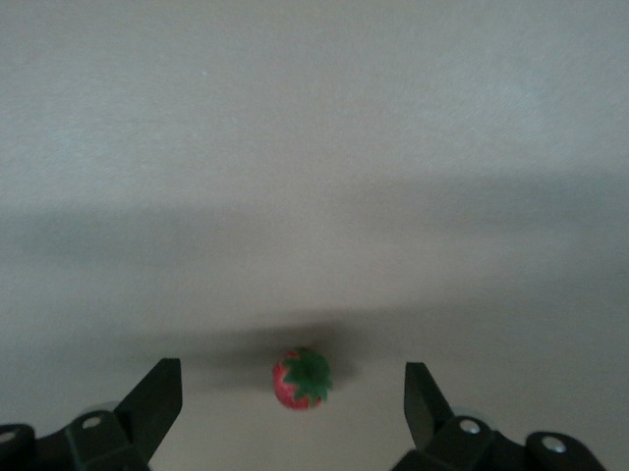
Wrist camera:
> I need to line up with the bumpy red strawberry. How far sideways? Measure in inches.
right by 0.1 inches
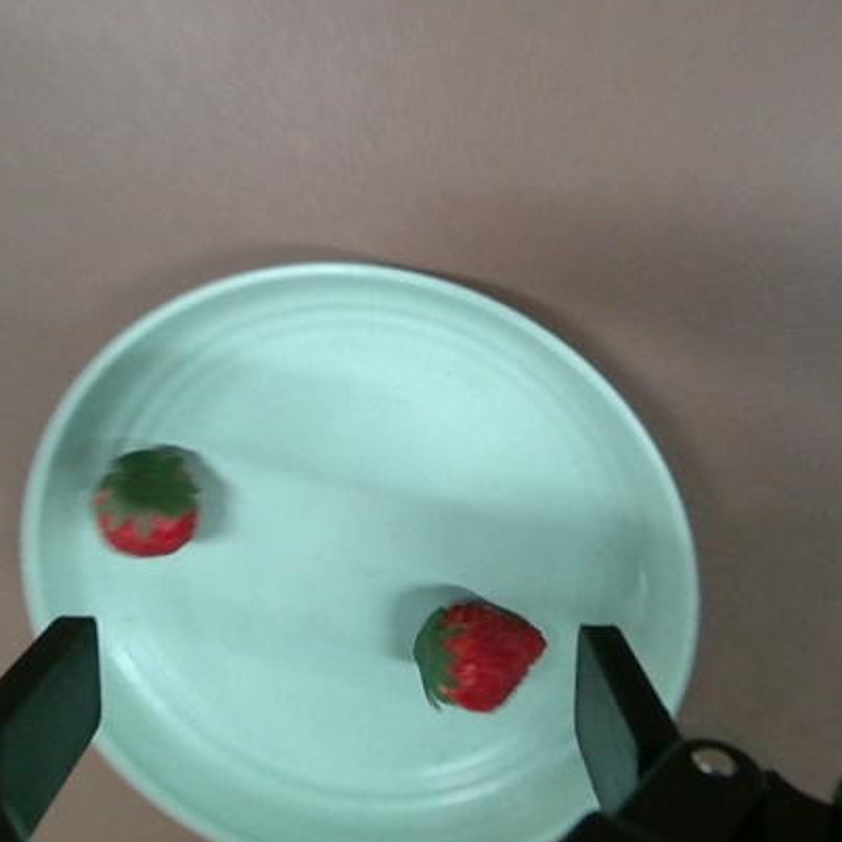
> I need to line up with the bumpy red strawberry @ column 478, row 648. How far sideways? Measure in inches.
right by 1.5 inches
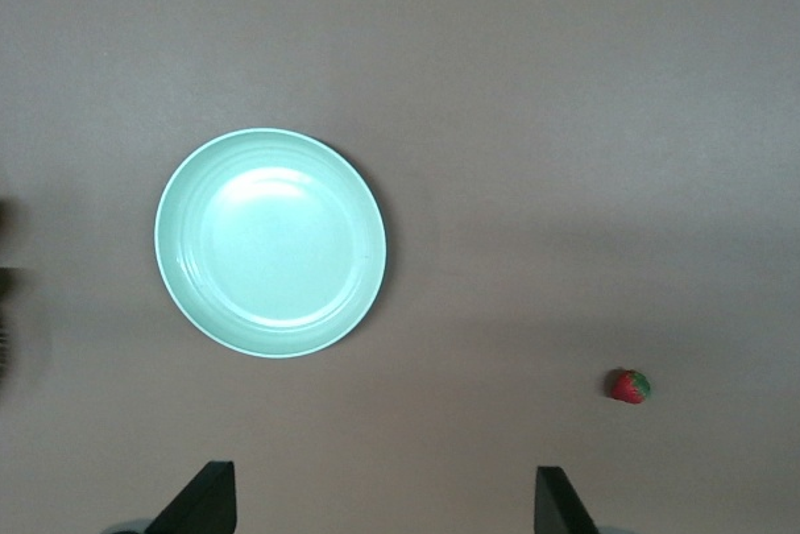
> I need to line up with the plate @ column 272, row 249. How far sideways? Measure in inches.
left by 5.2 inches
